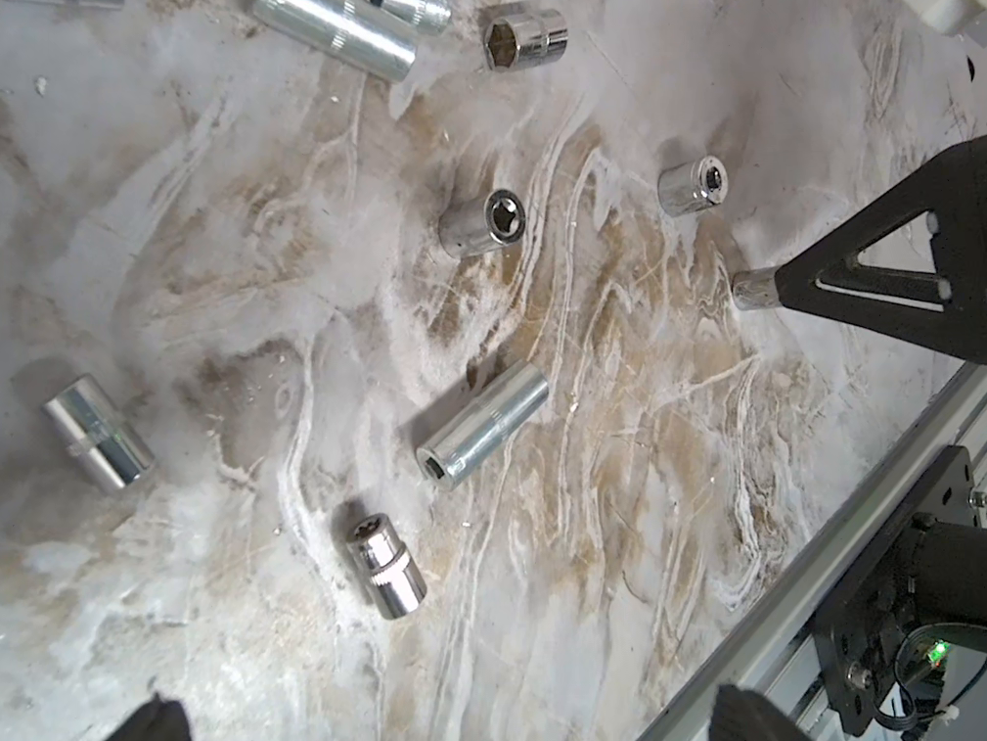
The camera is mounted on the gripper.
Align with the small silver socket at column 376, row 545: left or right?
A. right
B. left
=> B.
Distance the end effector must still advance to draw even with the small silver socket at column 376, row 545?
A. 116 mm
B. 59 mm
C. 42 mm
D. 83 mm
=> D.
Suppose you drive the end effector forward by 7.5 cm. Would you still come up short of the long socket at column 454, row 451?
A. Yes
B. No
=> A.
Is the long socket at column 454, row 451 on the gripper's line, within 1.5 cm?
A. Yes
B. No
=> B.
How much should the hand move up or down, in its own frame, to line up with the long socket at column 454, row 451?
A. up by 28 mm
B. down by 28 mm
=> B.
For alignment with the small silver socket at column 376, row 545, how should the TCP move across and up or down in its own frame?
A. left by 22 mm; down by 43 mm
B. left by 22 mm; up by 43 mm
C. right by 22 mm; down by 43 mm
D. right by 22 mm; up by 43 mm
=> A.
